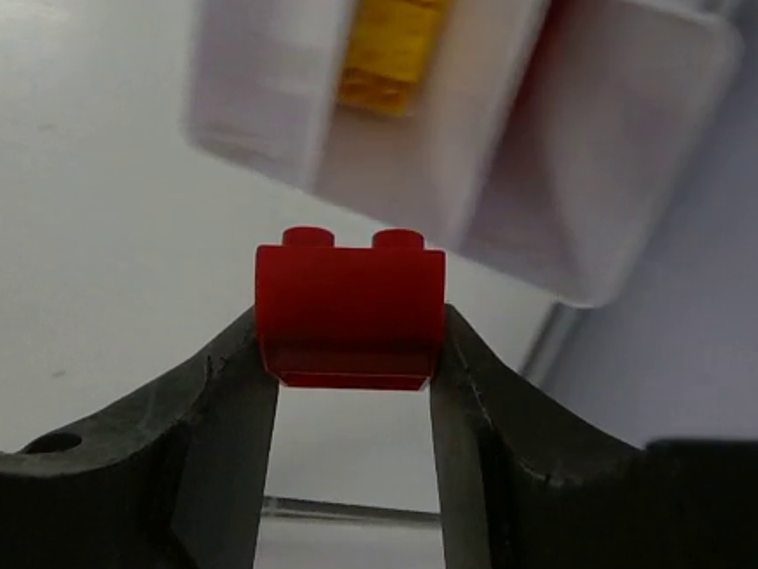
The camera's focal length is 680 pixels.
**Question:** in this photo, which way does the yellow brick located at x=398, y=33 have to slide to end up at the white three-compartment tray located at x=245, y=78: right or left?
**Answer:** left

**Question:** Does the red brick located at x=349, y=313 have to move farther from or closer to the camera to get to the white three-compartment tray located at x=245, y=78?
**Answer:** farther

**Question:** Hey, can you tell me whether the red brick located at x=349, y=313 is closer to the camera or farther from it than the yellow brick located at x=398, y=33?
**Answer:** closer

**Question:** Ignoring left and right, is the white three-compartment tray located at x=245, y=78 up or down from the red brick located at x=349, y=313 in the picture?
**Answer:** up

